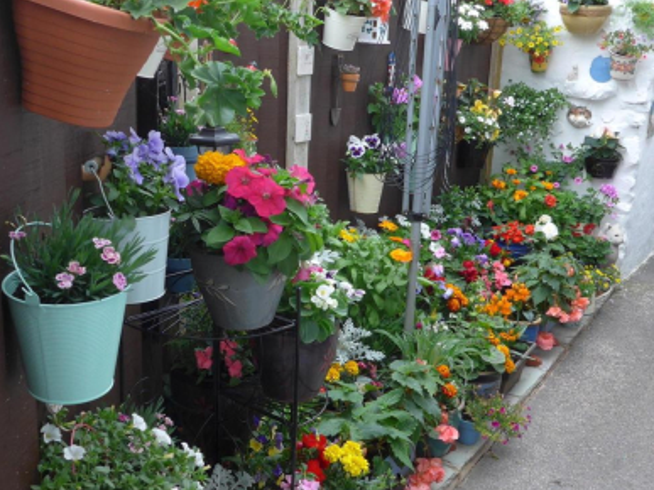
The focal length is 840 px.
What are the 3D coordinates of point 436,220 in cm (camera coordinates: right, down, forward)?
(70, -16, 535)

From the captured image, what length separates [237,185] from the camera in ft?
7.14

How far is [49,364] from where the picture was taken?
169 centimetres

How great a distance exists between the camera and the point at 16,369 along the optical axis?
182cm

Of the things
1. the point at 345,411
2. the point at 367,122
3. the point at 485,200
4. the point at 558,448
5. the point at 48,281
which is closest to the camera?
the point at 48,281

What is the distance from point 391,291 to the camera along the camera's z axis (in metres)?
3.82

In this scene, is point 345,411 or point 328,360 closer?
point 328,360

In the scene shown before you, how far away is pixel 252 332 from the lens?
278 centimetres

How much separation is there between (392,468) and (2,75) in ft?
7.22

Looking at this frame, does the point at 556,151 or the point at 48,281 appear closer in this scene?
the point at 48,281

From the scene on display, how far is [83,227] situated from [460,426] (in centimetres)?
249

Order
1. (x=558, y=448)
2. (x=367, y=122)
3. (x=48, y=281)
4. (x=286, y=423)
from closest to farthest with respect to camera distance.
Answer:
(x=48, y=281)
(x=286, y=423)
(x=558, y=448)
(x=367, y=122)

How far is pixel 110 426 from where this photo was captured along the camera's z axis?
83.1 inches

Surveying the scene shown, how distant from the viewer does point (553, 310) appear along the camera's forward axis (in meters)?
4.80

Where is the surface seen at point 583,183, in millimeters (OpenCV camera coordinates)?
(1881, -454, 6216)

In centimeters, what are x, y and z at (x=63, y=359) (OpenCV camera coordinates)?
(-54, 23, 168)

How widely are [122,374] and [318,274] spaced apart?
68 cm

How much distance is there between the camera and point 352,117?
4.52m

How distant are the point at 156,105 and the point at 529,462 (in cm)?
235

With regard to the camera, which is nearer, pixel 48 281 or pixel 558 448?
pixel 48 281

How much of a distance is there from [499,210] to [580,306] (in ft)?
3.02

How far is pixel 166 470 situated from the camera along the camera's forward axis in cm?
210

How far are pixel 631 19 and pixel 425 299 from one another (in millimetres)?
2944
